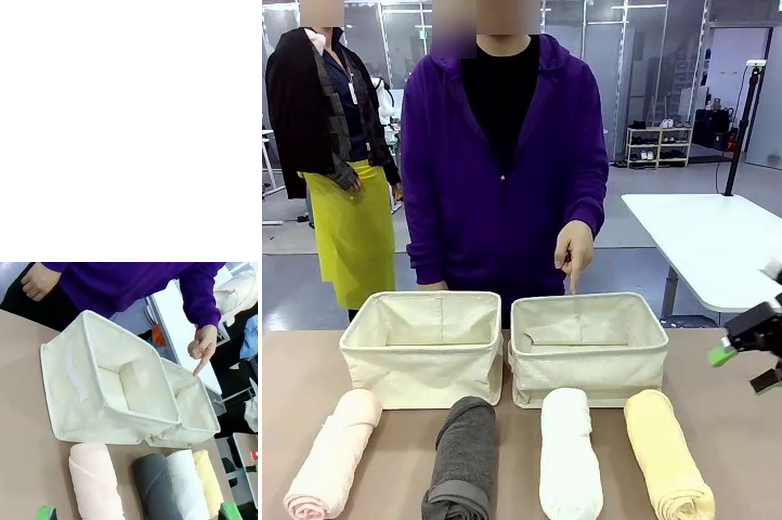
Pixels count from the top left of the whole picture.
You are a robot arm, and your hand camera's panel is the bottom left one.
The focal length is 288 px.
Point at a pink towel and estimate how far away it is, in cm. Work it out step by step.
Location: (99, 502)
Opposite edges: (78, 507), (120, 498)
Apparent size = sqrt((120 - 78)^2 + (507 - 498)^2) = 43 px
Real size: about 7.6 cm
Distance = focal length * real size / apparent size = 288 * 7.6 / 43 = 50.9 cm
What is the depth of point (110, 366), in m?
0.734
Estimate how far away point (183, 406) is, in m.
1.001
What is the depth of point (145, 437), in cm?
71.7
